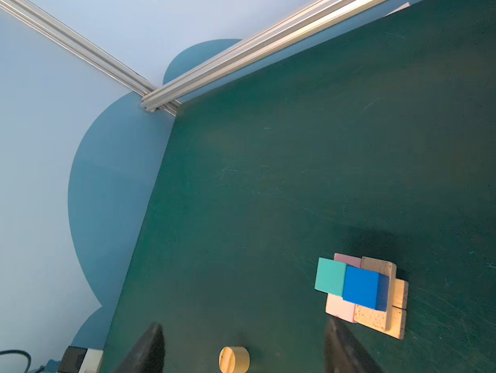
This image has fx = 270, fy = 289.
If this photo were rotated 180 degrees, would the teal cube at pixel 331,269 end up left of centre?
yes
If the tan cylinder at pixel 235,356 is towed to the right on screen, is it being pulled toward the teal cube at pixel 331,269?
yes
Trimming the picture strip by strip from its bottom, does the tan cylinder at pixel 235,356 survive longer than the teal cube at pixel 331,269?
no
